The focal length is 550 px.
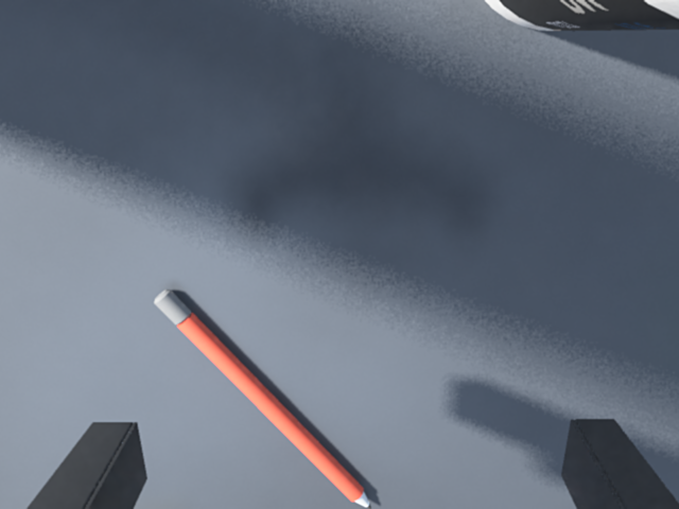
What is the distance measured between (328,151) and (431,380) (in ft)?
0.33

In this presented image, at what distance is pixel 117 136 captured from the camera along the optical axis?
190 mm

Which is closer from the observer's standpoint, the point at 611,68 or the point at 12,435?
the point at 611,68

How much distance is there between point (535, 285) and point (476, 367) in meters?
0.04

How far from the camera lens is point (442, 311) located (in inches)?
8.25

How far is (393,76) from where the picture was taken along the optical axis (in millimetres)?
179

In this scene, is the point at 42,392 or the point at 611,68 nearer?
the point at 611,68

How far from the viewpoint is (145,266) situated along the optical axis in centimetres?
20.7

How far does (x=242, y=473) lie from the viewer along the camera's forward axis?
242mm

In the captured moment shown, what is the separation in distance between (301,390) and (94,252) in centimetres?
9.5

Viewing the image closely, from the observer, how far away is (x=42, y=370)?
0.742 feet

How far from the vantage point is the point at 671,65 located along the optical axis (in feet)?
0.57

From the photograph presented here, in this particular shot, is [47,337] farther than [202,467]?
No

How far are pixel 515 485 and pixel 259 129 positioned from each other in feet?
0.61

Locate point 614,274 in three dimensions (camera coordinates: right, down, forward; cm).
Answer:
(10.2, 0.7, 20.1)

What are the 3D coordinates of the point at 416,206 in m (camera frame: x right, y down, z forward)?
(0.027, -0.017, 0.195)

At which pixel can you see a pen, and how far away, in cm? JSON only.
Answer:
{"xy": [259, 396], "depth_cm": 21.8}

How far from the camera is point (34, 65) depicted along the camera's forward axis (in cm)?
18.2
